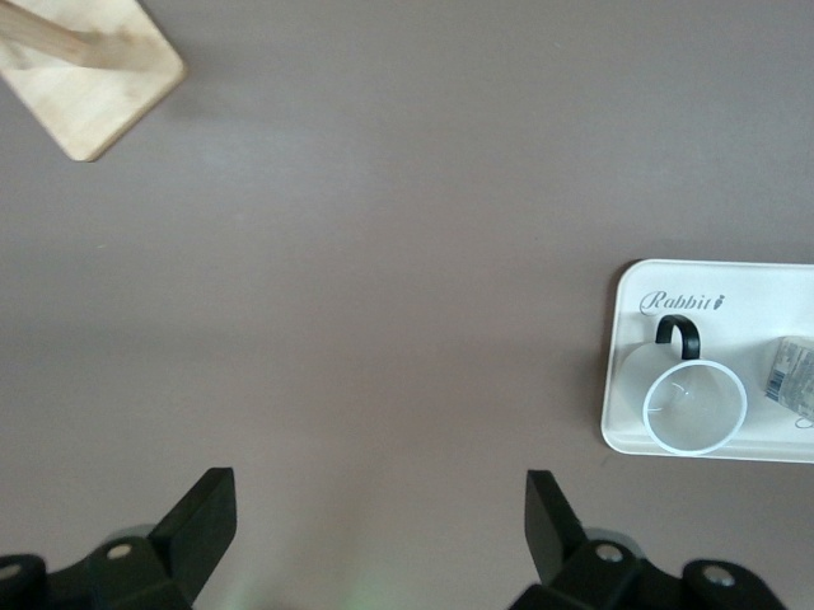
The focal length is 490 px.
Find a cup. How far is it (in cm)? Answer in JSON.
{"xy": [692, 411], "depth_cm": 53.0}
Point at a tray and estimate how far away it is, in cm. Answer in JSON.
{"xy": [751, 323], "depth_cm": 52.7}
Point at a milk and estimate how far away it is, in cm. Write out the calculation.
Location: (795, 376)
Endpoints: (789, 337), (789, 408)
Size in the image = 408 - 337 = 71 px
Physical size ≈ 7.6 cm
Distance from the camera = focal length · physical size / size in the image = 490 · 7.6 / 71 = 52.5 cm
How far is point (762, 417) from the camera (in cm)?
54.9
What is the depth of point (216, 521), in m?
0.138
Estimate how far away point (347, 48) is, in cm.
49.4
